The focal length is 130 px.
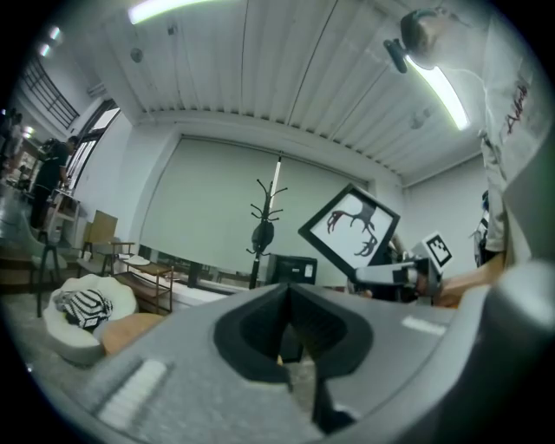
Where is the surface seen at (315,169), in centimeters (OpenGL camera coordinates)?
(55.2, 78.0, -199.7)

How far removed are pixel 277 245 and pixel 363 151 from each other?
6.915 feet

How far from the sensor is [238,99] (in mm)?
1364

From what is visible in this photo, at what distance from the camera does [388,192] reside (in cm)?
204.8

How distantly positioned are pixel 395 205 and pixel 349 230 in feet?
9.047

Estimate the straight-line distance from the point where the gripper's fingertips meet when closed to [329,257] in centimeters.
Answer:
12.4

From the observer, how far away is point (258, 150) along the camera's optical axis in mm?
1870

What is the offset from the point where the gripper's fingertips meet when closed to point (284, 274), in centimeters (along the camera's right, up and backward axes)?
(2.4, -41.6, -91.7)

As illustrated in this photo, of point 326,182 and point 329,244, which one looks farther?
point 326,182

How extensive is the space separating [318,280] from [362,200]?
5.409ft

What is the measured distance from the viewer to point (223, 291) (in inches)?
56.66

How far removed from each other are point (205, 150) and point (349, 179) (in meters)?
2.426

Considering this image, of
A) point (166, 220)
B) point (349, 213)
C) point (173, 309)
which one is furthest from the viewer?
point (166, 220)

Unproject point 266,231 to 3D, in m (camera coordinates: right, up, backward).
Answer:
(-0.125, -0.124, -1.129)

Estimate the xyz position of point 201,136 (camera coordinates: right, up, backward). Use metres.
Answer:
(-1.290, 1.325, -1.729)

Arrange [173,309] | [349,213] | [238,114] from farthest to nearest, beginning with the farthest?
[238,114] → [173,309] → [349,213]

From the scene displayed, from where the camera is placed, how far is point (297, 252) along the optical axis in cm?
164.2

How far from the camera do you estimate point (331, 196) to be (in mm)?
1947

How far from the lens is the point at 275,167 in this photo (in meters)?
1.859

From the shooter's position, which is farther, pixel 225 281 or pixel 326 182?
pixel 326 182

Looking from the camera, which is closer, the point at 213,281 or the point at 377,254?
the point at 377,254

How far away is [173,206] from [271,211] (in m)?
1.322

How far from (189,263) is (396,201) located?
3.668 metres

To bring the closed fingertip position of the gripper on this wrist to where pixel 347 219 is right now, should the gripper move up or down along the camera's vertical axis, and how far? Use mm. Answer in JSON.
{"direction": "up", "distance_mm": 49}

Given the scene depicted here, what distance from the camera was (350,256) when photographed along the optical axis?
203mm

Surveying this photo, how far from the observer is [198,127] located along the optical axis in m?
1.593

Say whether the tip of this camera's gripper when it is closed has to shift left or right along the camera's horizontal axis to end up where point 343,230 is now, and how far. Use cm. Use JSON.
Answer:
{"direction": "right", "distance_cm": 10.8}
